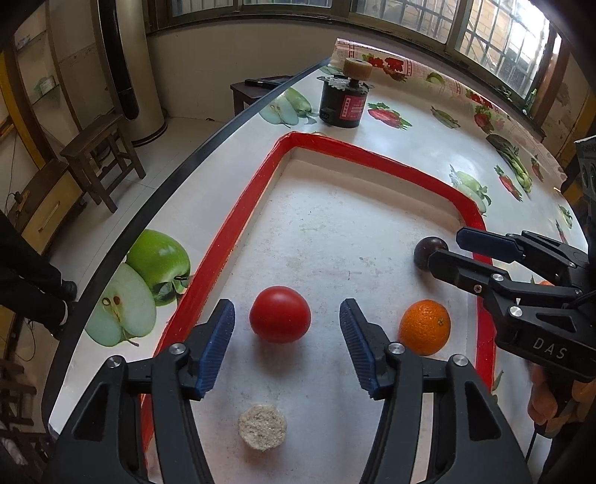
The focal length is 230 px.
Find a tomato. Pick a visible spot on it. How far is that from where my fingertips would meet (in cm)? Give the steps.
Where the fingertips would meet: pixel (286, 304), depth ~ 13.1 cm
Tomato: pixel (280, 319), depth ~ 11.2 cm
Forward = object depth - fingertip depth = 11.2 - 13.1 = -1.9 cm
Right of the fingertips ~ -0.3 cm
Down from the fingertips ~ 0.3 cm
Distance = sqrt(forward**2 + right**2 + down**2) = sqrt((-1.9)**2 + (-0.3)**2 + 0.3**2) = 1.9 cm
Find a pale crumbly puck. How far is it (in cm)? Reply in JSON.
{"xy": [263, 428], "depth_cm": 8.1}
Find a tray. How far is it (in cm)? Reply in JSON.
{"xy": [231, 238], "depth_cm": 14.3}
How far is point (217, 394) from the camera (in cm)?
10.9
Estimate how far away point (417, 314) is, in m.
0.12
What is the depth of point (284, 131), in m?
0.23
